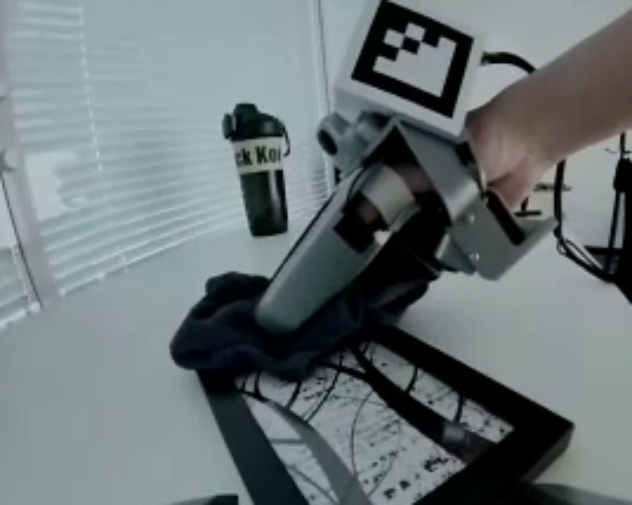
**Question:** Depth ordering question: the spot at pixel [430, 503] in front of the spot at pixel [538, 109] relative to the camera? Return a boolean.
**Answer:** true

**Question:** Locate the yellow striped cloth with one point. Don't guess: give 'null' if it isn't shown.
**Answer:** null

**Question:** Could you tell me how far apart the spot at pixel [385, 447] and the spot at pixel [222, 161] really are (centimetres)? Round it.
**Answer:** 81 centimeters

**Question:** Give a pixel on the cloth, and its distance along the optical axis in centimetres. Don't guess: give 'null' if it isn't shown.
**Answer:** [222, 329], 19 centimeters

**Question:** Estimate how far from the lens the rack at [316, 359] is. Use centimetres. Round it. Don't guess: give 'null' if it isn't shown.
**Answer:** null

